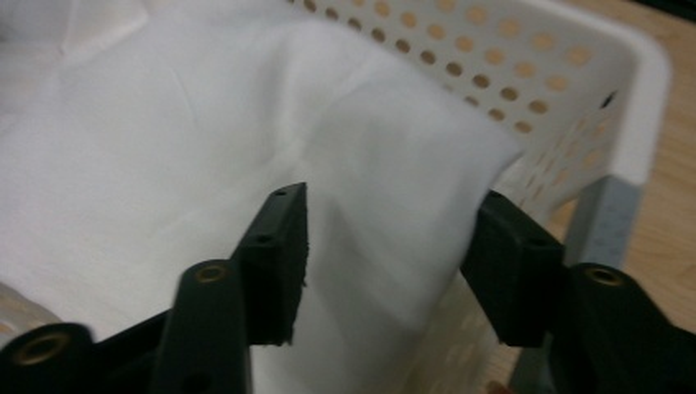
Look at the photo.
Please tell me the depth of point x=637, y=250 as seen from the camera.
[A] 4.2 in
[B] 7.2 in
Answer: [B] 7.2 in
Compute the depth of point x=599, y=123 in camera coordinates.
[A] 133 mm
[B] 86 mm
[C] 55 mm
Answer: [A] 133 mm
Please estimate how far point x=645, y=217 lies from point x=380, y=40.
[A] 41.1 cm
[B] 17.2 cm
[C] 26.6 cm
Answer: [B] 17.2 cm
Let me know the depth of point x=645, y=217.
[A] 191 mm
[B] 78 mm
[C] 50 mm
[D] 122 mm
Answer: [A] 191 mm
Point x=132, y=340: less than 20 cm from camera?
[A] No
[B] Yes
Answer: [B] Yes
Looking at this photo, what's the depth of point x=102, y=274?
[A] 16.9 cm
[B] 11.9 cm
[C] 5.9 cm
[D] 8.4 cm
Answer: [A] 16.9 cm
